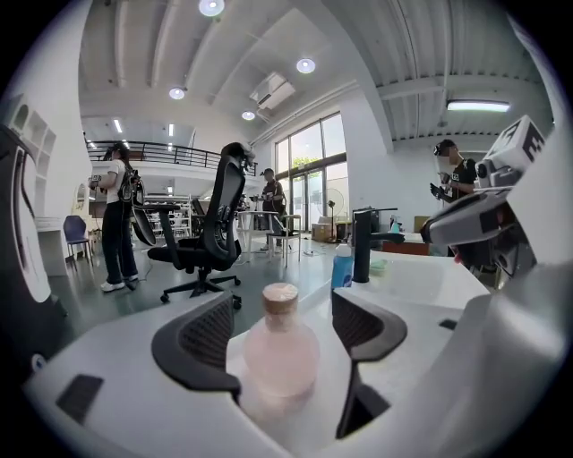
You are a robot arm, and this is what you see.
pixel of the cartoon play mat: no cartoon play mat in this image
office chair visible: yep
